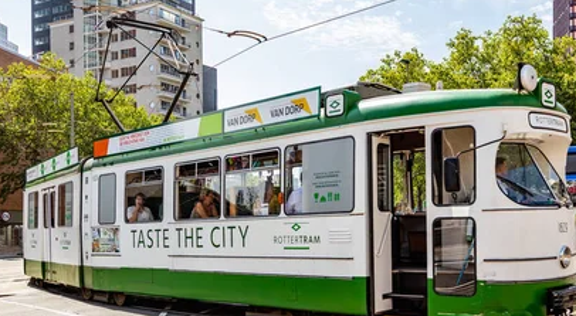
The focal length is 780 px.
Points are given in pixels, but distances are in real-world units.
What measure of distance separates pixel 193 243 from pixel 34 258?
8615mm

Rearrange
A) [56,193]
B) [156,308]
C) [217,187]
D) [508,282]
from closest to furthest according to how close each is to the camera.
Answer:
1. [508,282]
2. [217,187]
3. [156,308]
4. [56,193]

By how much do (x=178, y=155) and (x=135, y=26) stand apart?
3.91 metres

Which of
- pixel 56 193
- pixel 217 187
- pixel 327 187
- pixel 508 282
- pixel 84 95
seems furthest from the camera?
pixel 84 95

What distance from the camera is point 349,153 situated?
9.66 m

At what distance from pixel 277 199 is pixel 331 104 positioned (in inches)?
61.7

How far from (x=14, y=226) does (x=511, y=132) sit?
61246mm

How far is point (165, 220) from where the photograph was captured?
12.8 meters

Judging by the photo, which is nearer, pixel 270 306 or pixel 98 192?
pixel 270 306

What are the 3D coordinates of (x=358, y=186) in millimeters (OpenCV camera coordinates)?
(856, 346, 9474)

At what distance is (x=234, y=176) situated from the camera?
1145 centimetres

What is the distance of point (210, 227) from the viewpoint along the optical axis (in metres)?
11.8

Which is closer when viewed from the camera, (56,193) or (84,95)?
(56,193)

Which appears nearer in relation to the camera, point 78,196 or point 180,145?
point 180,145

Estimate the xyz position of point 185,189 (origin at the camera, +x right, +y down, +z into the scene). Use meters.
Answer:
(-1.62, 0.50, 12.47)

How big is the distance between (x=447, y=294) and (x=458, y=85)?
3074cm

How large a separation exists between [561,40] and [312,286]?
114 ft

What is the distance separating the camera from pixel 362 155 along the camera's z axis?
9497 mm

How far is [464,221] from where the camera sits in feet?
28.1

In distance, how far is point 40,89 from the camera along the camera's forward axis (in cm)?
5045

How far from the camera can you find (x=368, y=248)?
9337mm

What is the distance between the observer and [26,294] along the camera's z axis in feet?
59.5

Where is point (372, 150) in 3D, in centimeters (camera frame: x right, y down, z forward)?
(103, -9, 947)
